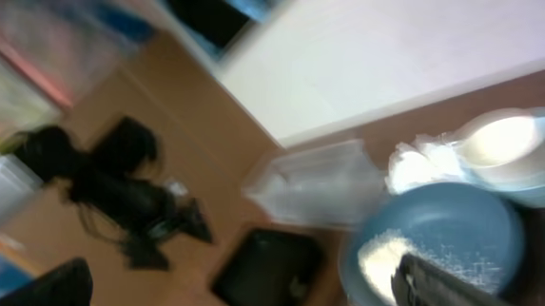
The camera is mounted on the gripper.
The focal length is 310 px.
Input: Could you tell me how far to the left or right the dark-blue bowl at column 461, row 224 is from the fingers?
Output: Right 280 millimetres
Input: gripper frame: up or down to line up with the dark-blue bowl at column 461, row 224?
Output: Down
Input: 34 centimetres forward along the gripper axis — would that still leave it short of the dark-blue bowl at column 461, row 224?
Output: No
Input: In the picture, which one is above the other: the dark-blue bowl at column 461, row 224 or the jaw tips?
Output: The dark-blue bowl at column 461, row 224
